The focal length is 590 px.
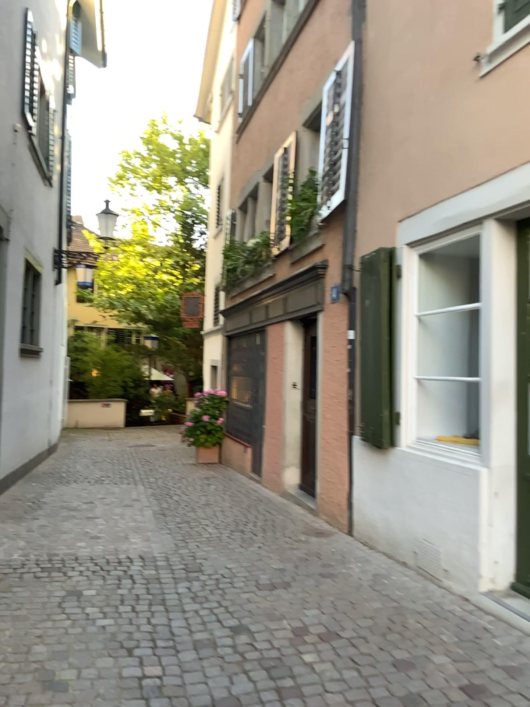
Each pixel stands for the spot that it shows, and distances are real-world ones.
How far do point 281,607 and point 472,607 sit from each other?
3.56ft

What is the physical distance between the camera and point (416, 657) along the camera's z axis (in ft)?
9.13

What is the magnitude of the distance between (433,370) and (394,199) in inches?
52.5

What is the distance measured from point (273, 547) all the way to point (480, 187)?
9.88 feet

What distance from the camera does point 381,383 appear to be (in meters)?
4.58

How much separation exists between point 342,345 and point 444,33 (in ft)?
7.91

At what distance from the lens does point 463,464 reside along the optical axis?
3660 millimetres

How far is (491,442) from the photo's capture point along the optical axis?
3.47 m

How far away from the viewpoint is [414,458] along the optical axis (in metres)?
4.13

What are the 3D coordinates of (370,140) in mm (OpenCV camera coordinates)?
(872, -1684, 4824)

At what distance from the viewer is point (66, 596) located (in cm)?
349

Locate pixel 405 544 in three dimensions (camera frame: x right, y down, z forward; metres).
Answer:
(1.00, 1.40, 4.14)

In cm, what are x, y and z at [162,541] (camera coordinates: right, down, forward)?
(-81, 157, 473)

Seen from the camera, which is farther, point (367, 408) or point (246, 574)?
point (367, 408)

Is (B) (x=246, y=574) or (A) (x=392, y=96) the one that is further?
(A) (x=392, y=96)

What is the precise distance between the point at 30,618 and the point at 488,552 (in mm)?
2621

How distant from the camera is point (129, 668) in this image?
8.69 ft

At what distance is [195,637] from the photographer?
2980mm

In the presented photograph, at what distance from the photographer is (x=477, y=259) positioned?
420 cm

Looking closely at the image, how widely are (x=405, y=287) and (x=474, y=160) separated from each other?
1.08 meters
